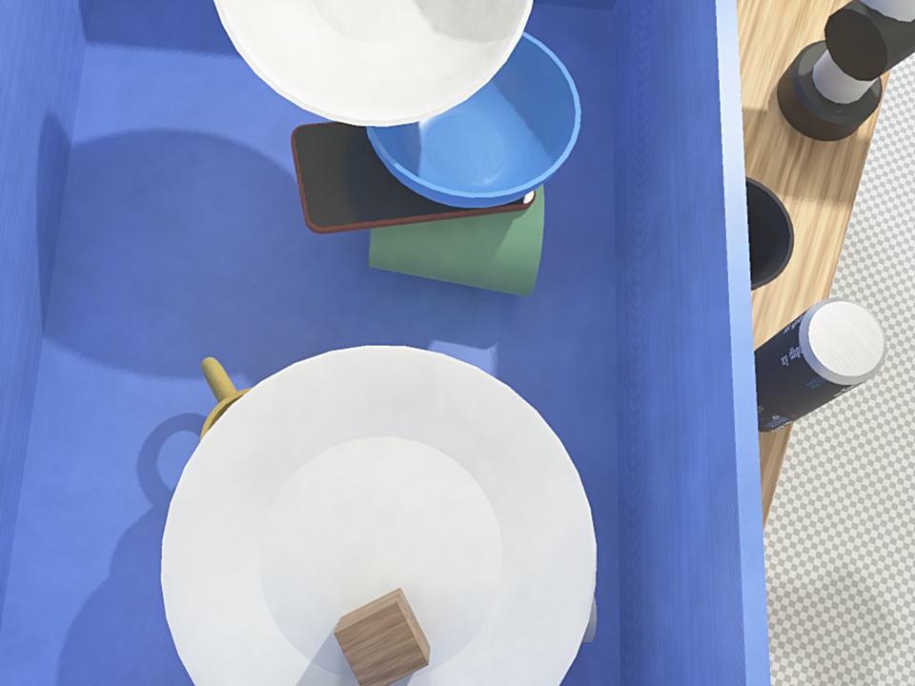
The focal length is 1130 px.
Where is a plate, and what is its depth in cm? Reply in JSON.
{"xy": [375, 519], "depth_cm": 62.2}
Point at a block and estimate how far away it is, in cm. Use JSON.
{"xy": [383, 640], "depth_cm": 58.0}
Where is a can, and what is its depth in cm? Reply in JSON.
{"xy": [816, 360], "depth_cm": 64.4}
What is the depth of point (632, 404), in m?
0.720
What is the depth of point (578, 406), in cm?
75.5
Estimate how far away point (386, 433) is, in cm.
62.5
